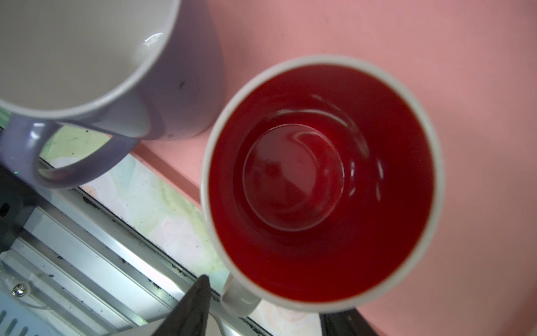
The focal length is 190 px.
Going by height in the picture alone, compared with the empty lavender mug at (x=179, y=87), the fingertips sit lower.
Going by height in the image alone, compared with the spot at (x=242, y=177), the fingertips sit lower.
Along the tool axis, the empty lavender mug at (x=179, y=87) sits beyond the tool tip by 2.4 centimetres.
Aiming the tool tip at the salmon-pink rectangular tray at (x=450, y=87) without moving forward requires 14.1 centimetres to the right and 8.1 centimetres up.
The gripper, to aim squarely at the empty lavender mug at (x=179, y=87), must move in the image up.
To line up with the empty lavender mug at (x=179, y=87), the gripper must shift left.
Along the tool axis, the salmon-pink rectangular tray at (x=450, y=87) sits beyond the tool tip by 9.0 centimetres.
